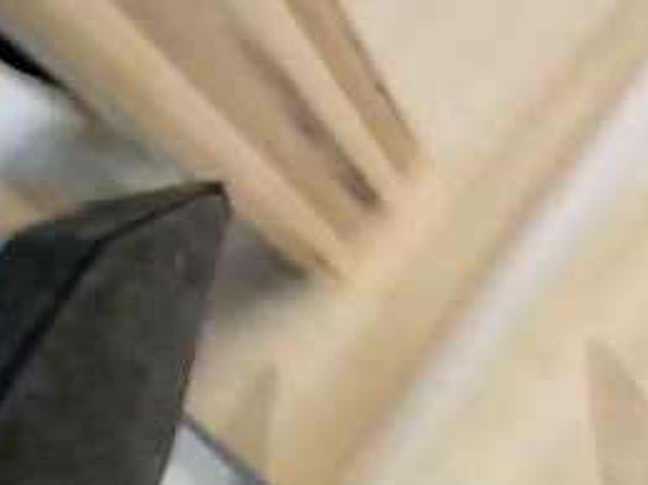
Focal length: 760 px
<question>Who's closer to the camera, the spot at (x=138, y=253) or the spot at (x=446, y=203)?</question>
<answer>the spot at (x=138, y=253)</answer>
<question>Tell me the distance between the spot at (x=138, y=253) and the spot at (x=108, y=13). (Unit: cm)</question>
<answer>approx. 5.0 cm</answer>
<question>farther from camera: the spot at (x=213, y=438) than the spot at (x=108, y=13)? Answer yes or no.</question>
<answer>yes</answer>
